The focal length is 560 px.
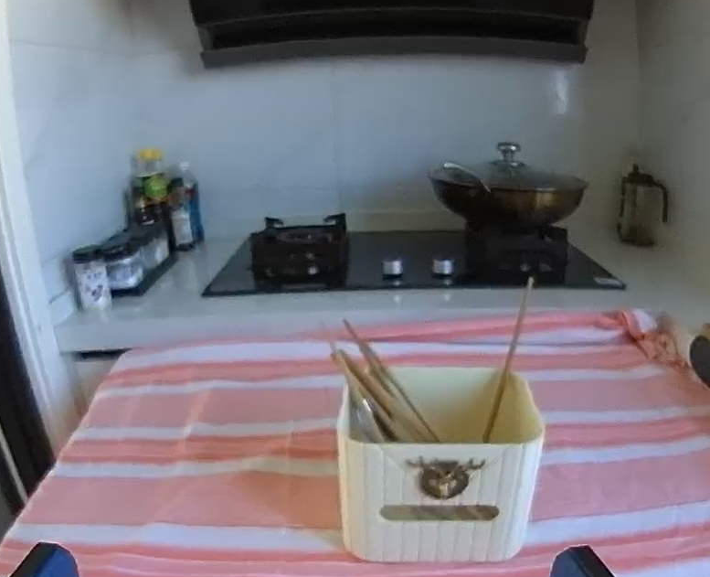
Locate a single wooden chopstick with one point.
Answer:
(509, 358)

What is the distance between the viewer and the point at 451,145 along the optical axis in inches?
52.83

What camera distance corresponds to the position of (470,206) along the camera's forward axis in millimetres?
1028

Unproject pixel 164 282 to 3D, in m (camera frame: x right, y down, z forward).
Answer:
(-0.364, -0.019, 1.048)

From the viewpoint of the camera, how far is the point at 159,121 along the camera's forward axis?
4.311ft

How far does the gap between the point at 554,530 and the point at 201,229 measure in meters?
1.119

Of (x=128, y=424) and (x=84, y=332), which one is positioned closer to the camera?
(x=128, y=424)

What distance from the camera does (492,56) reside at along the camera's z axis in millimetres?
1273

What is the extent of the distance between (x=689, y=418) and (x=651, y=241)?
74.9cm

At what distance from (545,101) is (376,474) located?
117.5cm

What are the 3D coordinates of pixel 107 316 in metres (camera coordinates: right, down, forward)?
(-0.418, 0.038, 0.892)

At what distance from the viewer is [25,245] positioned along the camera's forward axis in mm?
789

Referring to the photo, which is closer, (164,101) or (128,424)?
(128,424)

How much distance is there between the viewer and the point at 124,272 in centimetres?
97.2

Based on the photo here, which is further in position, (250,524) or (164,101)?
(164,101)

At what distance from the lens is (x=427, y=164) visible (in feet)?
4.449

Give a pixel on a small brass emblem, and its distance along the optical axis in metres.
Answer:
(441, 477), 0.399 metres

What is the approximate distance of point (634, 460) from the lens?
0.549 meters

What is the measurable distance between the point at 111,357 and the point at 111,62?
27.21 inches
